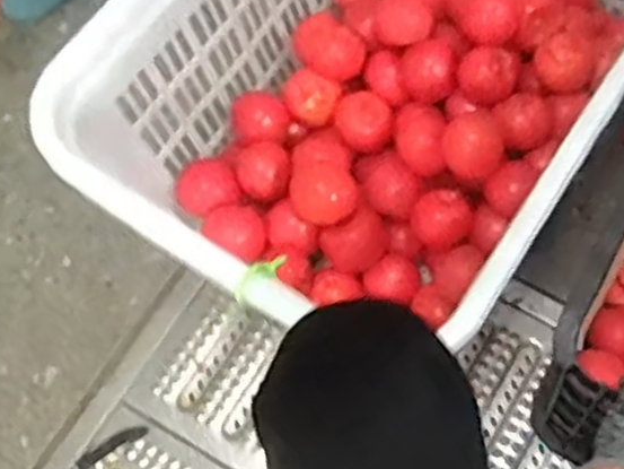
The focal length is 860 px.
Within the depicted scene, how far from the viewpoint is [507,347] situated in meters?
0.874

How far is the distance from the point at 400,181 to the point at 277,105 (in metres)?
0.168

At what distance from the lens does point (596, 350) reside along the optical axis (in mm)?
742

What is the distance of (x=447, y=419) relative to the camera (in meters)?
0.460

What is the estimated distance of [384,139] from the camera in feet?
2.928

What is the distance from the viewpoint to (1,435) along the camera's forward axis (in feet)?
3.034

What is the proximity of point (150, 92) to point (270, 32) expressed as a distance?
0.558 ft

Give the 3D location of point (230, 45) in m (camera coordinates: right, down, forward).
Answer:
(-0.075, -0.184, 0.898)

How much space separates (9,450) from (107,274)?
0.661ft

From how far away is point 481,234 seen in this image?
82.7 cm

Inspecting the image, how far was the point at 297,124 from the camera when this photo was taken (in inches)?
36.65

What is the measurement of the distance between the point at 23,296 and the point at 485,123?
20.64 inches

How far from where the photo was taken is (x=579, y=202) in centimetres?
92.7

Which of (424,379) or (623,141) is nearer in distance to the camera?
(424,379)

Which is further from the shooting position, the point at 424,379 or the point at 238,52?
the point at 238,52

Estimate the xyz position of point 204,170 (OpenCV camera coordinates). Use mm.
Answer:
(-103, -63, 908)

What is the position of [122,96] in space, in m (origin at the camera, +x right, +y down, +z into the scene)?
(-0.161, -0.119, 0.810)

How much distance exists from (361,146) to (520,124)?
0.165 metres

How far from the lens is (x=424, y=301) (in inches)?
33.33

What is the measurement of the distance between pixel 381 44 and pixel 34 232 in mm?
431
